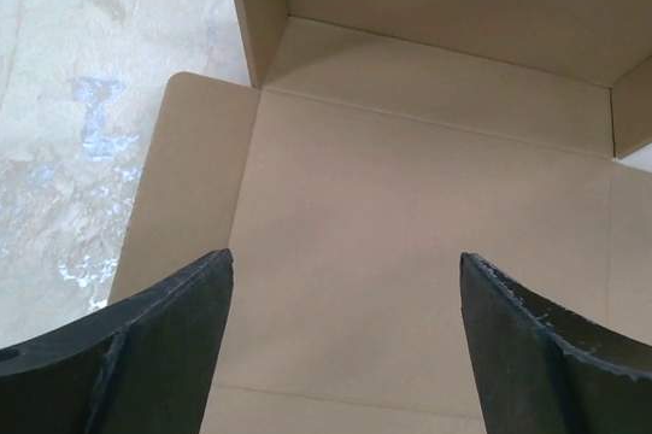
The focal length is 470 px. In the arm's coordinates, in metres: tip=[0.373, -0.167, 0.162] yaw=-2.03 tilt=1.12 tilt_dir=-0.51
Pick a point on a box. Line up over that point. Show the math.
Box: at (460, 53)
Going straight down, the gripper lands at: (325, 288)
Offset right in the picture ≈ 0.093 m
Offset up in the picture ≈ 0.168 m
Picture right, in the arm's axes = (cos(yaw), sin(yaw)) = (cos(-2.03), sin(-2.03)) = (-0.443, -0.896)
Picture up, in the arm's axes = (-sin(yaw), cos(yaw)) = (0.896, -0.443)
Move = offset right × picture right + offset up × picture up = 0.093 × (-0.443, -0.896) + 0.168 × (0.896, -0.443) = (0.109, -0.158) m
New position = tip + move = (0.373, -0.167) + (0.109, -0.158) = (0.482, -0.325) m
Distance to move = √(0.109² + (-0.158)²) = 0.192 m
Lined up before the move (within 0.02 m)? 0.192 ≥ 0.02, so no
